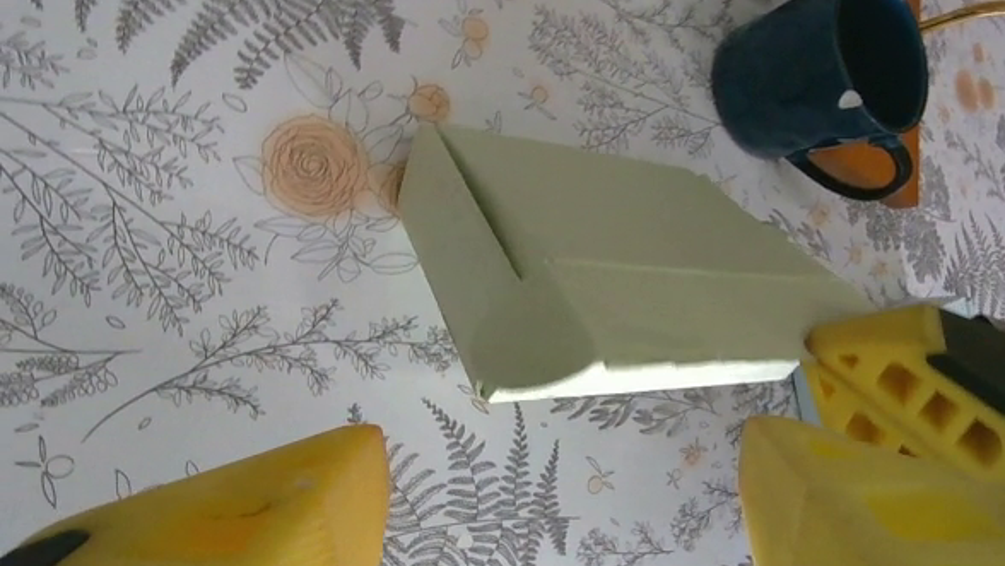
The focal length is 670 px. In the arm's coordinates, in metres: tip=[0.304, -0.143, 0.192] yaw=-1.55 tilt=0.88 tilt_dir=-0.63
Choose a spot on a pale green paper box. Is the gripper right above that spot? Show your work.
Pale green paper box: at (587, 272)
Spot straight below the gripper: (269, 394)
Gap right in the image ~ 0.056 m
Gap up in the image ~ 0.036 m
Image right, in the arm's axes = (cos(yaw), sin(yaw)) = (cos(-1.55), sin(-1.55)) = (0.021, -1.000)
Image up, in the arm's axes = (-sin(yaw), cos(yaw)) = (1.000, 0.021)
Move = gap right * image right + gap up * image up = 0.056 * (0.021, -1.000) + 0.036 * (1.000, 0.021) = (0.037, -0.055) m
Goal = tip + move = (0.304, -0.143) + (0.037, -0.055) = (0.341, -0.198) m
Length of the move = sqrt(0.037**2 + (-0.055)**2) = 0.066 m
Lined up (within 0.02 m)? 0.066 >= 0.02, so no
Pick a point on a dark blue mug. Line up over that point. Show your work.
Dark blue mug: at (826, 72)
Spot straight below the gripper: (269, 394)
Gap right in the image ~ 0.230 m
Gap up in the image ~ 0.147 m
Image right, in the arm's axes = (cos(yaw), sin(yaw)) = (cos(-1.55), sin(-1.55)) = (0.021, -1.000)
Image up, in the arm's axes = (-sin(yaw), cos(yaw)) = (1.000, 0.021)
Move = gap right * image right + gap up * image up = 0.230 * (0.021, -1.000) + 0.147 * (1.000, 0.021) = (0.152, -0.227) m
Goal = tip + move = (0.304, -0.143) + (0.152, -0.227) = (0.456, -0.370) m
Length of the move = sqrt(0.152**2 + (-0.227)**2) = 0.273 m
Lined up already (within 0.02 m)? 0.273 >= 0.02, so no
